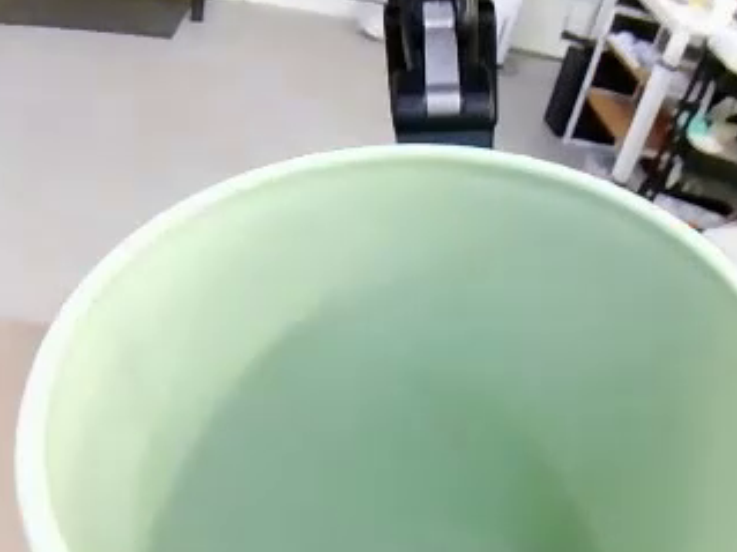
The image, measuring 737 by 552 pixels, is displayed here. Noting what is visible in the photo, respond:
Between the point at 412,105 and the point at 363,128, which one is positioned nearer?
the point at 412,105

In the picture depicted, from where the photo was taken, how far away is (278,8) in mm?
3756

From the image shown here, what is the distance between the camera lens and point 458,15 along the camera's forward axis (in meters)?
0.229

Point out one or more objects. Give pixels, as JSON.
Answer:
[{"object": "cup", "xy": [417, 474]}]

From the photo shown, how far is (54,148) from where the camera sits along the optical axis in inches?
96.16

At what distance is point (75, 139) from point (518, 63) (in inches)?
83.62

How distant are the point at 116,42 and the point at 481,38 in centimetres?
318.9

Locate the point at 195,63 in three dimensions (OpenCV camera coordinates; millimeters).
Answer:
(-657, -815, 3083)

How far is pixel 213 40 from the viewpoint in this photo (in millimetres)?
3314

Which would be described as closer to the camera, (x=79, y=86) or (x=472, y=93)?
(x=472, y=93)

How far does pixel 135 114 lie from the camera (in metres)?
2.692

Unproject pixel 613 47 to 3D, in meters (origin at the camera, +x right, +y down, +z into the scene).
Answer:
(0.884, -0.855, 2.918)

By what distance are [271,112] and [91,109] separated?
2.035 feet

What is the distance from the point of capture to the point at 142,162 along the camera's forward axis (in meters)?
2.455

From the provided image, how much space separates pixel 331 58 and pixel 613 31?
3.694 ft

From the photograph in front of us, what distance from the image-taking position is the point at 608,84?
3.138 m

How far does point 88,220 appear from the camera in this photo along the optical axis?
86.12 inches
